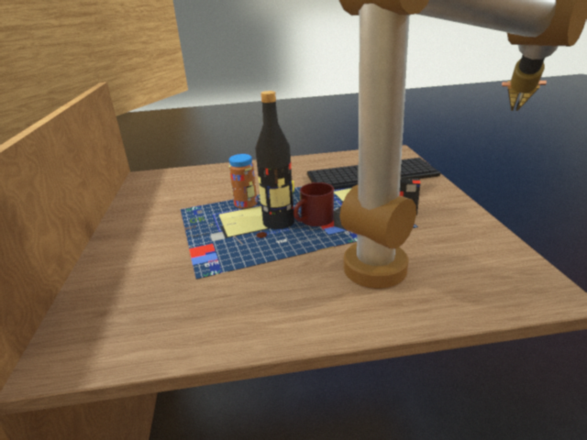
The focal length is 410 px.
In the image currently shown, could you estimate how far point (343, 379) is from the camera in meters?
1.38

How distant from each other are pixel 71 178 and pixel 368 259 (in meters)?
0.66

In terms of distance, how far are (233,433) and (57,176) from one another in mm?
879

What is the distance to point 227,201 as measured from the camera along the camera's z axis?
109.9 cm

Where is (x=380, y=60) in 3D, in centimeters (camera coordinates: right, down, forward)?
(12.1, -22.4, 57.6)

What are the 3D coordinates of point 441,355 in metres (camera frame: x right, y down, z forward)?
(0.521, 0.476, 1.448)

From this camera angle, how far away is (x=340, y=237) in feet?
2.96

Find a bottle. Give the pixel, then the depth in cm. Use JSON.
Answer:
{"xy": [274, 169], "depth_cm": 87.8}

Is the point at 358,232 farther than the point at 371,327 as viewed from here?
Yes

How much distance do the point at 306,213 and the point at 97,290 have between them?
0.46 m

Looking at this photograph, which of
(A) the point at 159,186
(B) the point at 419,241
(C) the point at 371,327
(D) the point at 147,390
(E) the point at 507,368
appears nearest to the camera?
(D) the point at 147,390

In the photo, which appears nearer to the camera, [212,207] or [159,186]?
[212,207]

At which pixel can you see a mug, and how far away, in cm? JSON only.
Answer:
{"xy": [315, 205], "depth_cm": 92.6}

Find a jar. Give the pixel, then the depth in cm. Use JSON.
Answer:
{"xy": [243, 181], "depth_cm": 100.8}

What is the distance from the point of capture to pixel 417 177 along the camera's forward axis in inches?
45.38

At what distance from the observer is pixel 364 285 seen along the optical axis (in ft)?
2.44

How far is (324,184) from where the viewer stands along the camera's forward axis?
97.8 centimetres

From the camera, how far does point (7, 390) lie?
1.926 feet

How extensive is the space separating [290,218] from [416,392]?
2.556 ft

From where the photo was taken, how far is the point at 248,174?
100.6 centimetres
